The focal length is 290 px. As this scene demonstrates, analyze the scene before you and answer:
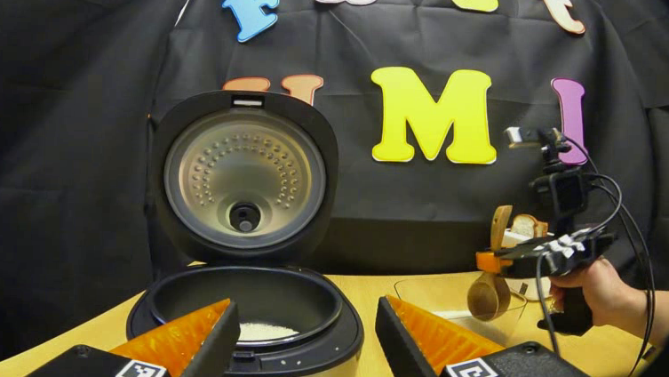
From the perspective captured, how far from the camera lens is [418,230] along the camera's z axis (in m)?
0.694

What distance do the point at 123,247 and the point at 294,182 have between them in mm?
728

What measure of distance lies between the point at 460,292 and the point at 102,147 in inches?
41.97

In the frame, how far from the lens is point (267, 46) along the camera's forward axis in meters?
0.755

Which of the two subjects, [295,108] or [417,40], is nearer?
[295,108]

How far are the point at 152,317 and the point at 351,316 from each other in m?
0.175

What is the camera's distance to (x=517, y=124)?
2.033 ft

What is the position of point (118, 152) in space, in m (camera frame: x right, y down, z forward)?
(-0.652, -0.123, 0.663)

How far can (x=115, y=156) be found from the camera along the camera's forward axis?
0.653 metres

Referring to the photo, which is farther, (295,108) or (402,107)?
(402,107)

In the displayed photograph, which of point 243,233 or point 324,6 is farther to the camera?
point 324,6

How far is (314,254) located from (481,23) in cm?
91.3

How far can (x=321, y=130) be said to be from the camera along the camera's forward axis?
0.288m

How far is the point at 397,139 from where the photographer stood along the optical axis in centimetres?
68.6

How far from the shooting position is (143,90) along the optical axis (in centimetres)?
71.2

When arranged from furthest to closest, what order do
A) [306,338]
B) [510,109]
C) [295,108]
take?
1. [510,109]
2. [295,108]
3. [306,338]

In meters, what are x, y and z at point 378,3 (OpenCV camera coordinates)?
(0.148, -0.644, 0.681)

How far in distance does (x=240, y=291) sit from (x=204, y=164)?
18.3 centimetres

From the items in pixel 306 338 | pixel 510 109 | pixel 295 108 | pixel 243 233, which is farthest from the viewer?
pixel 510 109

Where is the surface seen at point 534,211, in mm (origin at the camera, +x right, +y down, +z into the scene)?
(554, 72, 632)

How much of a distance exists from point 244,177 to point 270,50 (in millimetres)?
650

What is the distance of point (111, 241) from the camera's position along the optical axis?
63.9cm

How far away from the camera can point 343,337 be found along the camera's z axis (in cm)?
19.6
